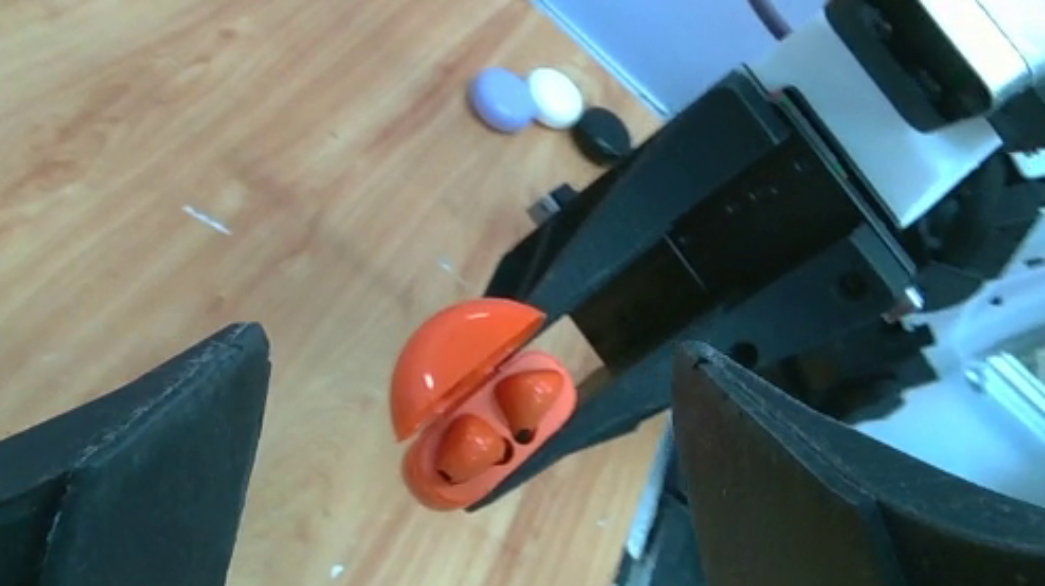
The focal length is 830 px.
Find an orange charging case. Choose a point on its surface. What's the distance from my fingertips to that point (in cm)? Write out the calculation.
Where the fingertips would meet: pixel (461, 347), depth ≈ 14.9 cm
Orange charging case: pixel (479, 405), depth ≈ 19.7 cm
Forward = object depth - fingertip depth = 19.7 - 14.9 = 4.8 cm
Right of the fingertips ≈ 0.4 cm
Down from the fingertips ≈ 2.0 cm
Straight-line distance = √(forward² + right² + down²) = √(4.8² + 0.4² + 2.0²) = 5.2 cm
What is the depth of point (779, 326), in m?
0.21
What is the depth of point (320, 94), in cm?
51.8
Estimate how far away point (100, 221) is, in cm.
39.9
